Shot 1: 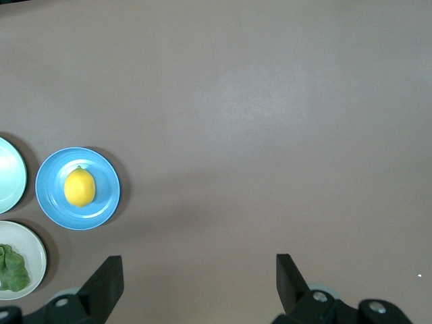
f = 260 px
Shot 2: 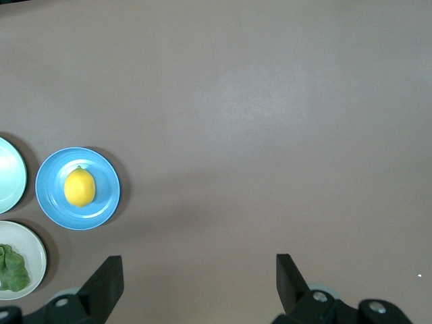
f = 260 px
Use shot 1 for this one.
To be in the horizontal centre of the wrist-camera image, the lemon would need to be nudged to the right.
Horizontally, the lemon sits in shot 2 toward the left.
